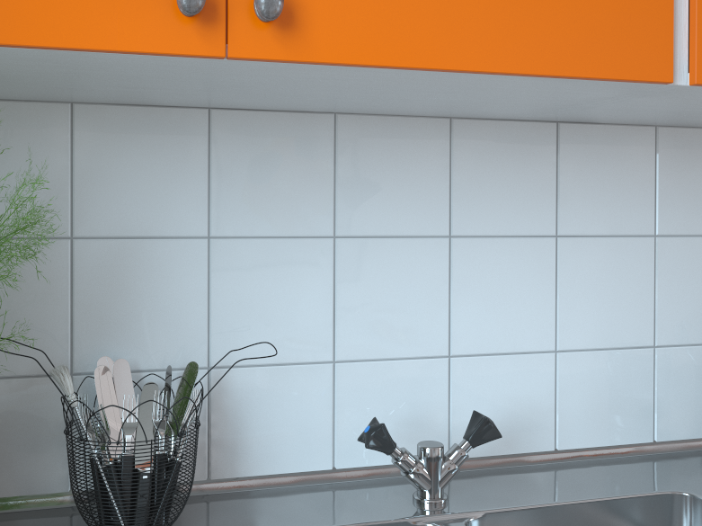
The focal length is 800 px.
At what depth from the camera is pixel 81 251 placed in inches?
42.6

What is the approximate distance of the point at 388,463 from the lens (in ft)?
4.04

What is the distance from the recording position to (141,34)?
0.75 m

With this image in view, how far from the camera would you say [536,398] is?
130 cm

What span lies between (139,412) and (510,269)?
23.8 inches

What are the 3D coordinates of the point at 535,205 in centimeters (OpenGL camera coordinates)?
(29, 9, -128)

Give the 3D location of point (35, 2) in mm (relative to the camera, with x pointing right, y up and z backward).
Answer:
(-291, 240, -716)

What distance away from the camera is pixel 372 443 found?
1.08 metres

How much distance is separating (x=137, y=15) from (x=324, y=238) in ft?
1.67

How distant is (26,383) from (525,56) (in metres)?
0.77

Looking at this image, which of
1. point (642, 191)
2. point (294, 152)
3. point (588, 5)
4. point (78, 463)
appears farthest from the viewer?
point (642, 191)

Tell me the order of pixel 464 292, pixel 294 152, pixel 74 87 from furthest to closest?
pixel 464 292 → pixel 294 152 → pixel 74 87

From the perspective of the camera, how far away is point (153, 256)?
1111mm

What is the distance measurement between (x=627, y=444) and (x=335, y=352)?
21.1 inches

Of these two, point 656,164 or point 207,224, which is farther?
point 656,164

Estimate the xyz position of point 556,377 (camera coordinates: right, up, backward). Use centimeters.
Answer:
(33, -18, -131)

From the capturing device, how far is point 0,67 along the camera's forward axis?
2.70 feet

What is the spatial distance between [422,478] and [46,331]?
55cm

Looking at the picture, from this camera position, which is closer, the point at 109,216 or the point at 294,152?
the point at 109,216

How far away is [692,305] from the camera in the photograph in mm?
1380

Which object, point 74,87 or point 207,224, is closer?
point 74,87

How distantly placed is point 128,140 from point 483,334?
61 cm

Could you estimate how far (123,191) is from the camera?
43.0 inches
